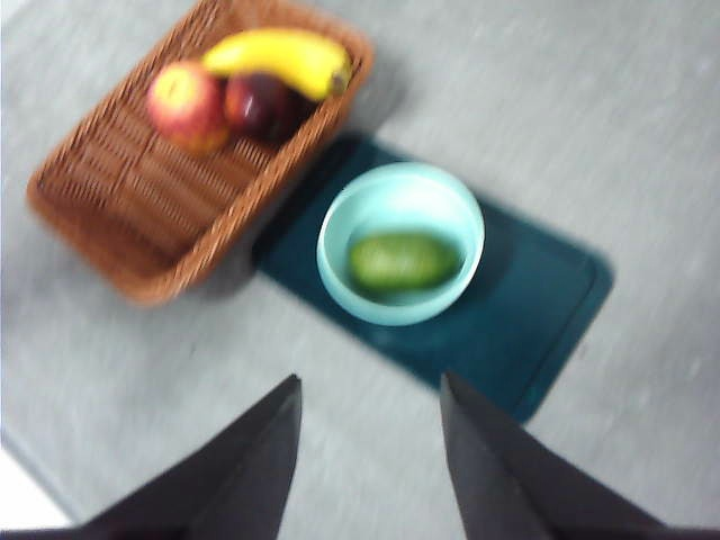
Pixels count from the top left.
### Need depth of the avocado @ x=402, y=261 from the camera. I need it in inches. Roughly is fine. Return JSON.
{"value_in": 14}

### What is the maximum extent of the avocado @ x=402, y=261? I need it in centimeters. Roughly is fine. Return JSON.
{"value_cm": 8}

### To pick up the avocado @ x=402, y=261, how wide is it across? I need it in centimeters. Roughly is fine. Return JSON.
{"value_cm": 4}

